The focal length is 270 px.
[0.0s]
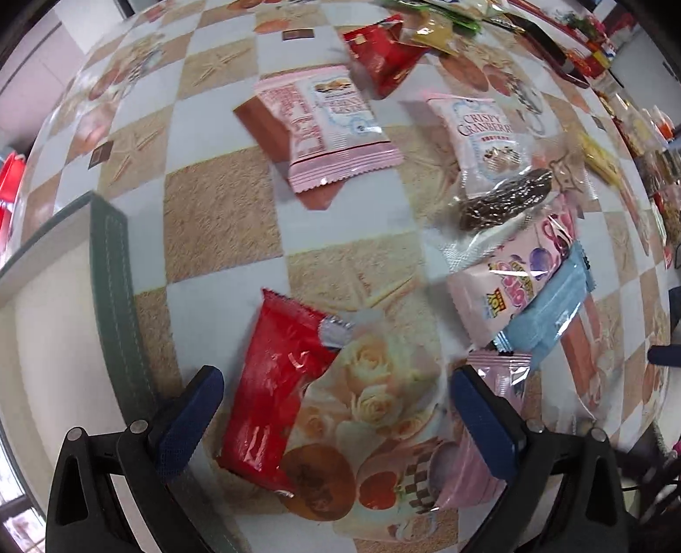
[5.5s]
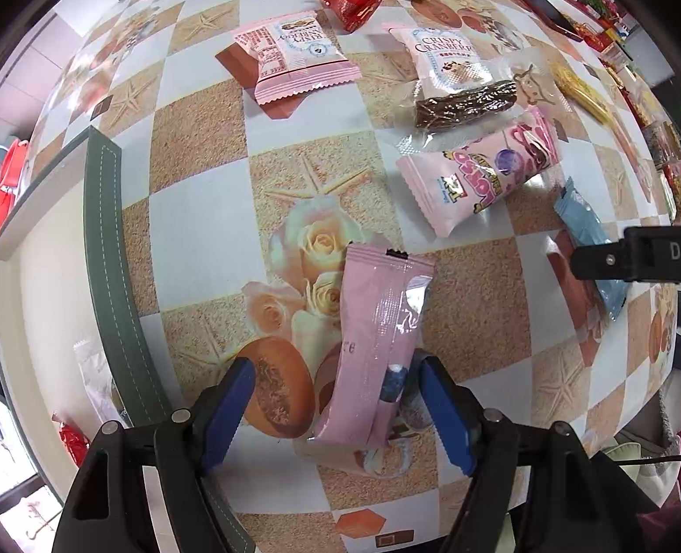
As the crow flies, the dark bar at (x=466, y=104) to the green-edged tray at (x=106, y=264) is 197 mm.
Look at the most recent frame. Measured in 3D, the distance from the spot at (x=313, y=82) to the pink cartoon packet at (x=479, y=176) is 98 mm.
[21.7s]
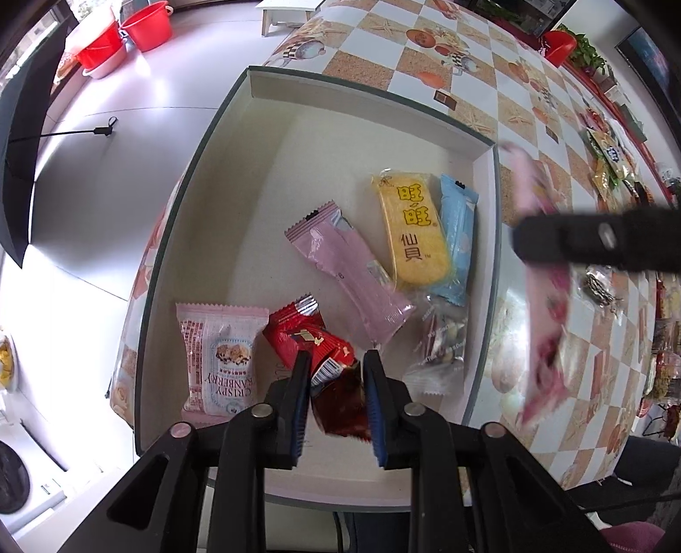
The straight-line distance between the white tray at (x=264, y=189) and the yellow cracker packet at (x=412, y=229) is 103 mm.
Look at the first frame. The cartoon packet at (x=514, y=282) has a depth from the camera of 109 mm.
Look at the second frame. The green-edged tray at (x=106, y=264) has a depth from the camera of 97 mm.
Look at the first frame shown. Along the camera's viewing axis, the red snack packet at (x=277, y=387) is 103 mm out.
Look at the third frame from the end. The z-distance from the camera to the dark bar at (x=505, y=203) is 115 mm.
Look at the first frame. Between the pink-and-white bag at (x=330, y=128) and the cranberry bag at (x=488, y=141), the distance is 87 mm.
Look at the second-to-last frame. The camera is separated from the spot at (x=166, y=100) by 122 mm.
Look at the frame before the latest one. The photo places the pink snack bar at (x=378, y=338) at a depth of 105 mm.
